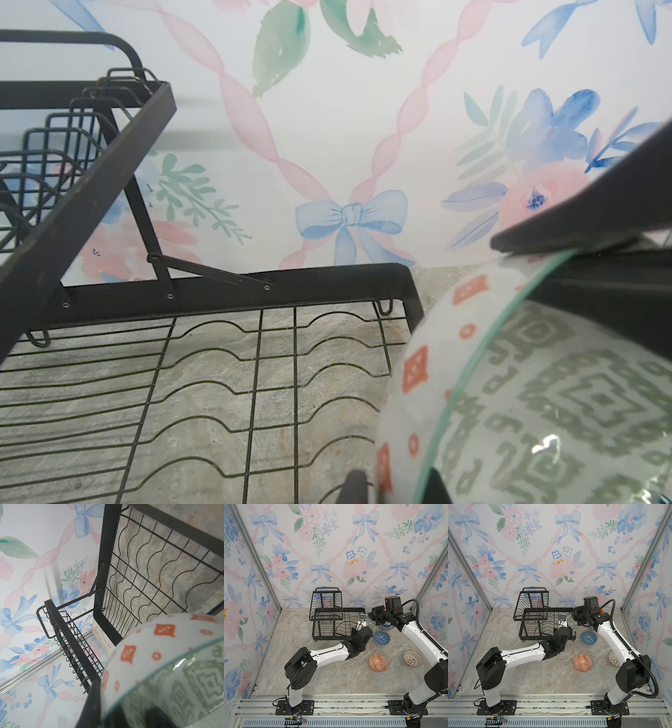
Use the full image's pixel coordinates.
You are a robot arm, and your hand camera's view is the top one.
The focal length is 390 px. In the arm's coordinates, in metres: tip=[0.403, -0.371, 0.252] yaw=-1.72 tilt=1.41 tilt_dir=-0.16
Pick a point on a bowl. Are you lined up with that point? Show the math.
Bowl: pixel (567, 421)
Spot straight below the gripper: (389, 492)
Error right in the image ≈ 0.064 m
Error up in the image ≈ 0.033 m
Image right, in the arm's axes = (cos(yaw), sin(yaw)) = (cos(-1.72), sin(-1.72)) = (-0.149, -0.989)
Image up, in the arm's axes = (-sin(yaw), cos(yaw)) = (0.989, -0.149)
Move = error right × image right + error up × image up = 0.064 × (-0.149, -0.989) + 0.033 × (0.989, -0.149) = (0.023, -0.068) m
New position = tip + move = (0.403, -0.371) + (0.023, -0.068) = (0.426, -0.439) m
Length of the move = √(0.023² + (-0.068)²) = 0.072 m
Lined up (within 0.02 m)? 0.072 ≥ 0.02, so no
